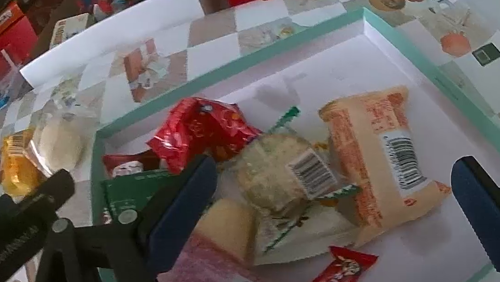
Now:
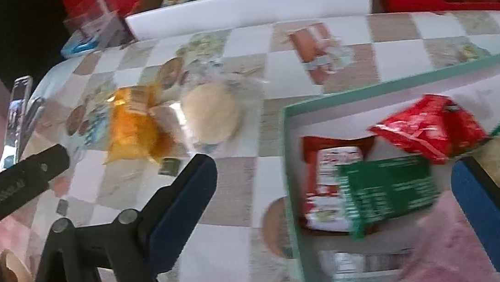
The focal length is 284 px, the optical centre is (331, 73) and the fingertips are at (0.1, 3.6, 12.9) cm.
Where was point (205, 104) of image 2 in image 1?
[49, 139]
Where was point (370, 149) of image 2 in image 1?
[159, 162]
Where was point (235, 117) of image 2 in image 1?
[76, 146]
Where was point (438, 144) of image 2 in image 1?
[183, 153]
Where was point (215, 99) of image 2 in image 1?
[55, 133]
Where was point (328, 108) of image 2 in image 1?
[131, 126]
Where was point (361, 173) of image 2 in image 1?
[114, 187]
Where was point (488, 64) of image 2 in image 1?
[294, 44]
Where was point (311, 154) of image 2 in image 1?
[111, 171]
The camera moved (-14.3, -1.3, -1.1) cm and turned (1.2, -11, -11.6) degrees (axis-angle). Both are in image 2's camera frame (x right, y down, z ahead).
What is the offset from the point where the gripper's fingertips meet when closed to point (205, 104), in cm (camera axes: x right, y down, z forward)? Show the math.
Match in image 1: (49, 139)
Lens distortion: too large to triangulate
Depth ≈ 23.6 cm
Right of the camera ≈ -11.3 cm
Down from the camera ≈ 2.8 cm
Offset = (right, down, depth) - fingertips = (-11.3, 2.8, 23.6) - (0.1, 3.6, 12.9) = (-11.4, -0.8, 10.7) cm
Between the fingers? no
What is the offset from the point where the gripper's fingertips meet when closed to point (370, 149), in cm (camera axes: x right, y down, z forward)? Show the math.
Match in image 1: (159, 162)
Lens distortion: too large to triangulate
Depth ≈ 22.1 cm
Right of the camera ≈ 3.2 cm
Down from the camera ≈ 6.1 cm
Offset = (right, down, depth) - fingertips = (3.2, 6.1, 22.1) - (0.1, 3.6, 12.9) = (3.1, 2.5, 9.2) cm
Between the fingers? no
